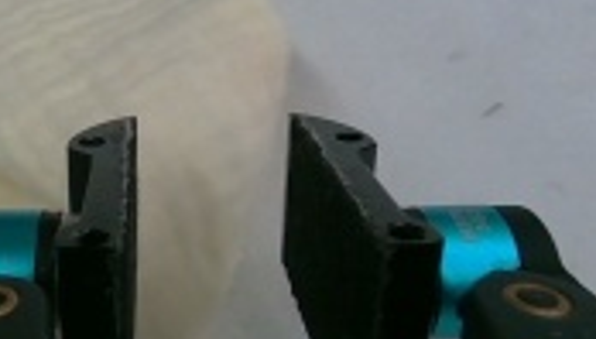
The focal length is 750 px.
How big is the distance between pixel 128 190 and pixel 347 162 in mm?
27

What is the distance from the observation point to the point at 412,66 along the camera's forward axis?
0.166 m

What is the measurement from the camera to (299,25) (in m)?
0.172

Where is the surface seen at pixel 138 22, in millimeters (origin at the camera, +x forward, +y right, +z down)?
(163, -35, -33)

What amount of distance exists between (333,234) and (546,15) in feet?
0.334

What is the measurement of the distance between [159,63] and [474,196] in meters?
0.067

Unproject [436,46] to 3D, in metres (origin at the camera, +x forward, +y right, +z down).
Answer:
(0.168, 0.028, -0.026)

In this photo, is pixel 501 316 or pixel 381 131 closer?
pixel 501 316

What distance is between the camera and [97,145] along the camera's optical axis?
0.093m

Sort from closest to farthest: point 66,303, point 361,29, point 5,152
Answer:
point 66,303, point 5,152, point 361,29

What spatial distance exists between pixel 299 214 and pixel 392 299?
2.9 centimetres

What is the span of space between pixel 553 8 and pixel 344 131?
8.9 cm

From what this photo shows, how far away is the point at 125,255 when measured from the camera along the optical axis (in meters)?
0.073

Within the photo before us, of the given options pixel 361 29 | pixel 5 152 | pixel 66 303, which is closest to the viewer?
pixel 66 303

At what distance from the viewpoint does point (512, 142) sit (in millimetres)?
157

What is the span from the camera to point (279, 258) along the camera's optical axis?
0.461ft

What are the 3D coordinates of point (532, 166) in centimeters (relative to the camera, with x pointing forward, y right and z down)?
(15.4, 4.3, -0.1)

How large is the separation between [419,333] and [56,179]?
8.9 cm

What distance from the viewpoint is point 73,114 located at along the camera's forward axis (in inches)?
5.92

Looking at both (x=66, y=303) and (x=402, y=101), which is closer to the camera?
(x=66, y=303)

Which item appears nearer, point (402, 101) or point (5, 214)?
point (5, 214)

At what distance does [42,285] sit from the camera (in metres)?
0.074

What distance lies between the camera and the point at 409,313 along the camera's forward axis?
3.06 inches
